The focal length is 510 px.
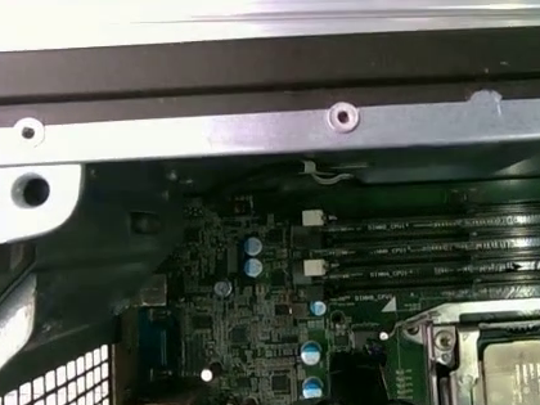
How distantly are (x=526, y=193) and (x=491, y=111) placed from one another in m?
0.163

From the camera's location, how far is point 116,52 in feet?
0.272

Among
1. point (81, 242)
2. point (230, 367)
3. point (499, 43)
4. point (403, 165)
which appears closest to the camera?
point (499, 43)

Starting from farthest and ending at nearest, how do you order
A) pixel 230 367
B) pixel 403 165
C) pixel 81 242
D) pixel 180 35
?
1. pixel 180 35
2. pixel 230 367
3. pixel 403 165
4. pixel 81 242

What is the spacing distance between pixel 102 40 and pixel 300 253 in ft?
0.482

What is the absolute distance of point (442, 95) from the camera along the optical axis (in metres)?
0.079

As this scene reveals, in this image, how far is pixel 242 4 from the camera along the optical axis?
10.21 inches

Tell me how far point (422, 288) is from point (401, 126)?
0.158 meters

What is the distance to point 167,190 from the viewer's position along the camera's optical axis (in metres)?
0.174

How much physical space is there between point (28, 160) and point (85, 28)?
20.5cm

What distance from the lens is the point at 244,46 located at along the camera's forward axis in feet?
0.265

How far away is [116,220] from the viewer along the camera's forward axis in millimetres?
134

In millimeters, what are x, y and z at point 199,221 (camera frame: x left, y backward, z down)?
(31, -235, 8)

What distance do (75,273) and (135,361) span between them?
110 mm

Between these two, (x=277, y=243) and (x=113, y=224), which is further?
(x=277, y=243)

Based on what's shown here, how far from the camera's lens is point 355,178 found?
222 millimetres

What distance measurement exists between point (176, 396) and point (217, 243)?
0.064 meters

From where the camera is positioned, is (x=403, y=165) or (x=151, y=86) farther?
(x=403, y=165)

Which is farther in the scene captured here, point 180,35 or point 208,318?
point 180,35

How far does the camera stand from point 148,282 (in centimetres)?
20.7

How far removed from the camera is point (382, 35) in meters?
0.079

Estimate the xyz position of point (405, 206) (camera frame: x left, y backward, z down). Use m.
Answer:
(-0.061, -0.225, 0.002)

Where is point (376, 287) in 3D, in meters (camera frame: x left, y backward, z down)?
(-0.047, -0.224, 0.037)
